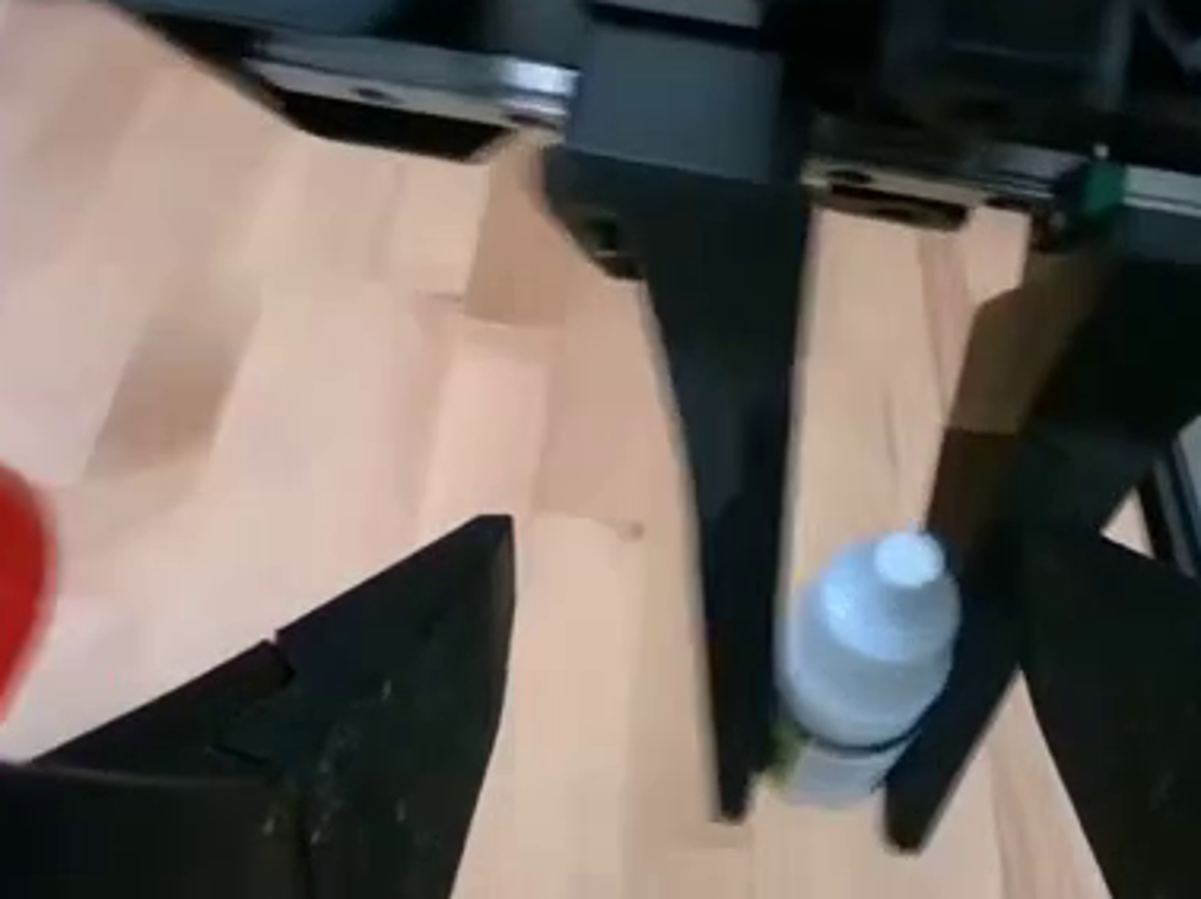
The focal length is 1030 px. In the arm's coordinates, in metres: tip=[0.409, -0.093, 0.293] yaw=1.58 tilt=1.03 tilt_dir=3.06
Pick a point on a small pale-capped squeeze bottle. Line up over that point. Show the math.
Small pale-capped squeeze bottle: at (868, 665)
Spot straight below the gripper: (747, 624)
Offset right in the image ≈ 0.006 m
Offset up in the image ≈ -0.015 m
Image right, in the arm's axes = (cos(yaw), sin(yaw)) = (cos(1.58), sin(1.58)) = (-0.009, 1.000)
Image up, in the arm's axes = (-sin(yaw), cos(yaw)) = (-1.000, -0.009)
Move = offset right × image right + offset up × image up = 0.006 × (-0.009, 1.000) + (-0.015) × (-1.000, -0.009) = (0.015, 0.006) m
Target = tip + move = (0.409, -0.093) + (0.015, 0.006) = (0.424, -0.087) m
Distance to move = √(0.015² + 0.006²) = 0.016 m
Lined up before the move (within 0.02 m)? 0.016 < 0.02, so yes
